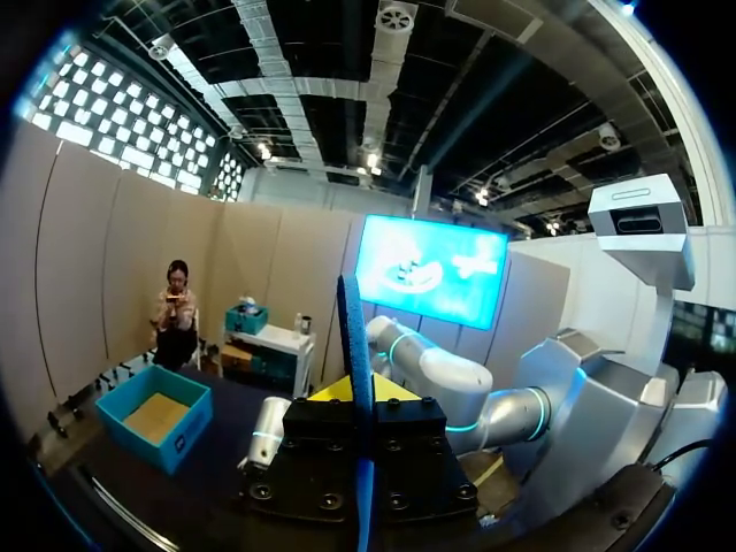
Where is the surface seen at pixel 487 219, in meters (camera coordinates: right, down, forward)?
(3.883, -2.015, 6.947)

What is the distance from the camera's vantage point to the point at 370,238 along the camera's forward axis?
5.890 feet

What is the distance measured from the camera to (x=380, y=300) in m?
1.781

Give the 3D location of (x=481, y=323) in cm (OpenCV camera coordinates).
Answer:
(76.5, 27.8, 147.2)

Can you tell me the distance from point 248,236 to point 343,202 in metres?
5.318

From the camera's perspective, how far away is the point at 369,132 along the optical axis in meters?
4.611

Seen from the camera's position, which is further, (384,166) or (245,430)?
(384,166)

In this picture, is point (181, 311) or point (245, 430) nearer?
point (245, 430)

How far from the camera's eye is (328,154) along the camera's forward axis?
6.359 m

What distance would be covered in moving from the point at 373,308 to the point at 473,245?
3.647 feet

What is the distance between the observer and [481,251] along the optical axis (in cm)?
146.1

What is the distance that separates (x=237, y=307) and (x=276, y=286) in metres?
0.546

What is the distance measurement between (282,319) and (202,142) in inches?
233.78

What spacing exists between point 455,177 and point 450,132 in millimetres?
1913

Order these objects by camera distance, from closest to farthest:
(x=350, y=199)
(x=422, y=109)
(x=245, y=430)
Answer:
1. (x=245, y=430)
2. (x=422, y=109)
3. (x=350, y=199)

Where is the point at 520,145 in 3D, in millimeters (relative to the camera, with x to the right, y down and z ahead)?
(3273, -2893, 3787)

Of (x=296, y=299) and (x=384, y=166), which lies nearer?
(x=296, y=299)

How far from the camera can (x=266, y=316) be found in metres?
2.117

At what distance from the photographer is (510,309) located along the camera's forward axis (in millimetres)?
2114

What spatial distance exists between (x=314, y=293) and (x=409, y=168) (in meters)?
5.439

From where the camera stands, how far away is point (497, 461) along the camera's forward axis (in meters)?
1.511

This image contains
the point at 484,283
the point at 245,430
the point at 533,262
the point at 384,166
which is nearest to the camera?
the point at 245,430

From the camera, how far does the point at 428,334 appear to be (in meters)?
2.196
